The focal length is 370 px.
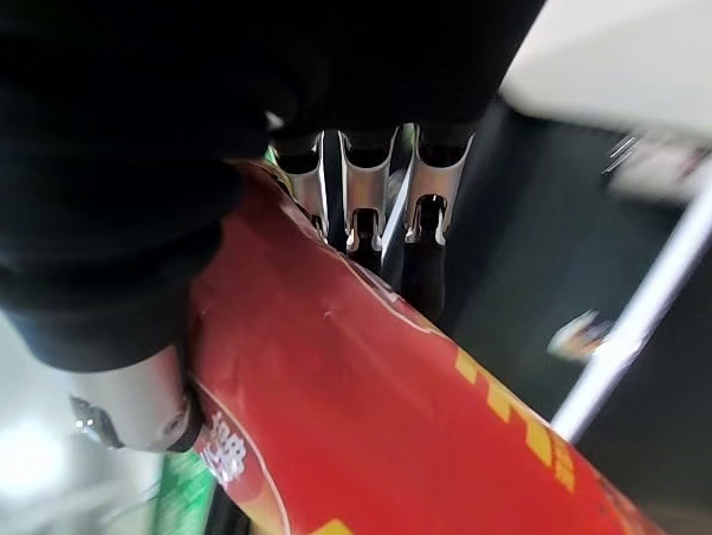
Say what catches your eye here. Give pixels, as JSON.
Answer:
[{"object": "red can", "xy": [425, 436]}]

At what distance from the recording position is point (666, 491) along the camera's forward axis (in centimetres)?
66.6

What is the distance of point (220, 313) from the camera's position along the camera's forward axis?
0.084 metres

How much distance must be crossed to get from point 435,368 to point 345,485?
34mm

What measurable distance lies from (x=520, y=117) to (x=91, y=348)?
983 mm

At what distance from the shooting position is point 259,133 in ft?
0.207

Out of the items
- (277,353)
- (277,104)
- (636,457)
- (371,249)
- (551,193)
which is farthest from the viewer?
(551,193)

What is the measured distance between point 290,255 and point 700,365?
2.735ft

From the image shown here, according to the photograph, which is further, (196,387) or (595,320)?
(595,320)

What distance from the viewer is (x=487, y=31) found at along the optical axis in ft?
0.225

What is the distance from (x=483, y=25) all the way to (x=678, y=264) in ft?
1.833

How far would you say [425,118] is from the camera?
82 mm

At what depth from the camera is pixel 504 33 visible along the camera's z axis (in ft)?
0.235

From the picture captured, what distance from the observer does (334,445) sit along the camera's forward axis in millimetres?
76

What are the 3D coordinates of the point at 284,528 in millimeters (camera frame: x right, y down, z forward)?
(-15, 56, 77)

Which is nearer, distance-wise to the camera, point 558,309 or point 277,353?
point 277,353

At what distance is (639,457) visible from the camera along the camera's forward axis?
2.283ft

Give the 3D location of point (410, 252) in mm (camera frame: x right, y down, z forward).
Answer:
(20, -5, 144)
